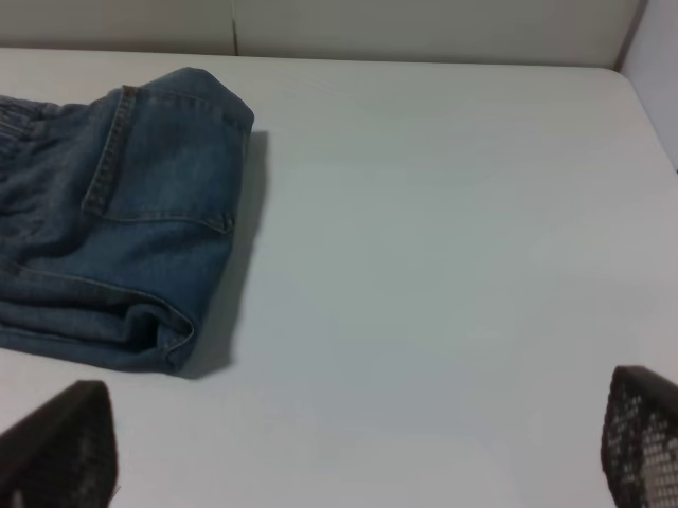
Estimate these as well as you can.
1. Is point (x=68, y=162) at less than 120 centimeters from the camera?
Yes.
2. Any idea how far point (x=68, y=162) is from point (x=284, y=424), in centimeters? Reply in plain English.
The distance is about 25.6 centimeters.
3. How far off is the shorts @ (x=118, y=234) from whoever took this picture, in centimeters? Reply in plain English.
The depth is 45.5 centimeters.
